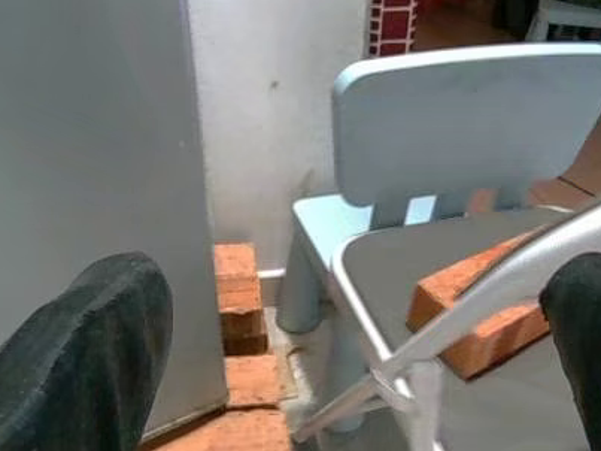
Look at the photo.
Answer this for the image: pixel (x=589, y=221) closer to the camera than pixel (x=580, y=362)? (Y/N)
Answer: N
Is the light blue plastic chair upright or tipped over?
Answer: Upright
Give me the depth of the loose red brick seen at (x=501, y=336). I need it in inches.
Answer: The range from the camera to the loose red brick seen at (x=501, y=336) is 21.8 in.
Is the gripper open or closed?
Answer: Open
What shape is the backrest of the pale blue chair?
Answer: A rectangle with rounded corners
